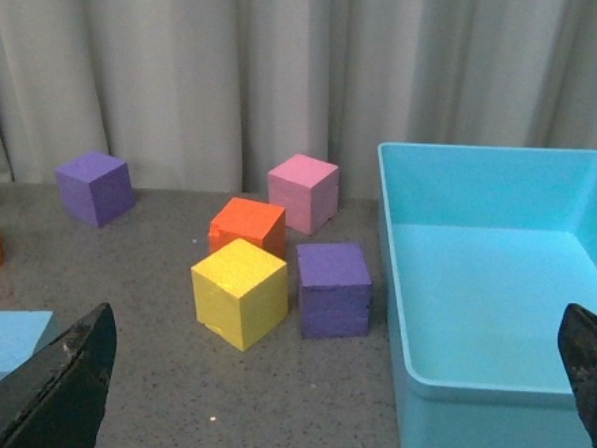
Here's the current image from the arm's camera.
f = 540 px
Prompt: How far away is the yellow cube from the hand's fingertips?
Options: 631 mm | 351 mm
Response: 351 mm

